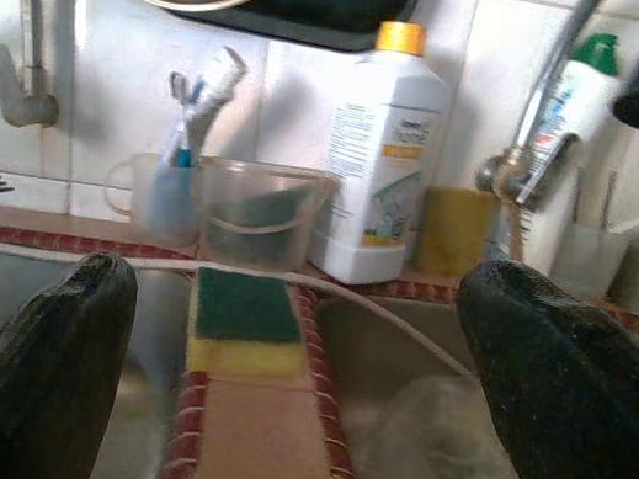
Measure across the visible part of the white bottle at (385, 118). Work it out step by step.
Physical size ≈ 22.6 cm
Edge pixels: (342, 282), (412, 22)
Apparent size = √((412 - 342)² + (282 - 22)²) = 269 px
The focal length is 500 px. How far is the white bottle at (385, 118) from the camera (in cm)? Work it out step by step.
Depth = focal length × physical size / apparent size = 500 × 22.6 / 269 = 42.0 cm
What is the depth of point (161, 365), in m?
0.456
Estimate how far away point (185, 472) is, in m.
0.216
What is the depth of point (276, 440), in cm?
24.2
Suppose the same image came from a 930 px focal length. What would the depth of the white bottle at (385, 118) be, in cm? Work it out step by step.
Depth = focal length × physical size / apparent size = 930 × 22.6 / 269 = 78.1 cm
